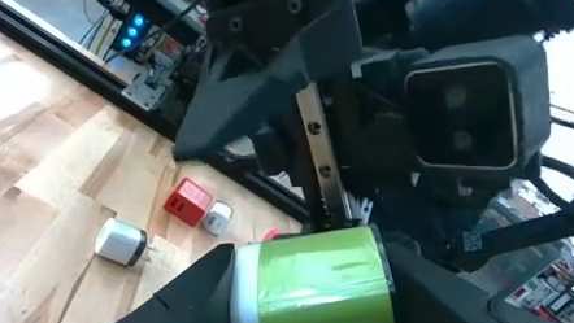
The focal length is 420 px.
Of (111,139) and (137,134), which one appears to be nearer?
(111,139)

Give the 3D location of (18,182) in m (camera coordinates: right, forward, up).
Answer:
(-0.237, 0.361, -0.018)

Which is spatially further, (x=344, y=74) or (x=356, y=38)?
(x=344, y=74)

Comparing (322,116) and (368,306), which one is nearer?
(368,306)

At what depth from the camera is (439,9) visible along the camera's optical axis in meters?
0.214

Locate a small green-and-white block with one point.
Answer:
(317,301)

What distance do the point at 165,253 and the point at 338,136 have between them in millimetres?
294

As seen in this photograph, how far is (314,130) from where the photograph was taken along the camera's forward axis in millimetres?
181

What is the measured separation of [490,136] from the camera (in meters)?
0.153

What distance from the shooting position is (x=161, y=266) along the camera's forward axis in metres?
0.396

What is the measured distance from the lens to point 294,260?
9.2cm

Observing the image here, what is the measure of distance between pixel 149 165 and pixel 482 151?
1.574 feet

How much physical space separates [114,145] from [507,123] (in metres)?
0.496

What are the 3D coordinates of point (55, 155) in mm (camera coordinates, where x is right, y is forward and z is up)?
(-245, 434, 7)

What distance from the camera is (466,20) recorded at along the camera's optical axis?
0.685 ft

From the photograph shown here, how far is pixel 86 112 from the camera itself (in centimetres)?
56.8

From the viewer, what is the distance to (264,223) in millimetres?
655

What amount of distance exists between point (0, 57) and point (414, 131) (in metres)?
0.570
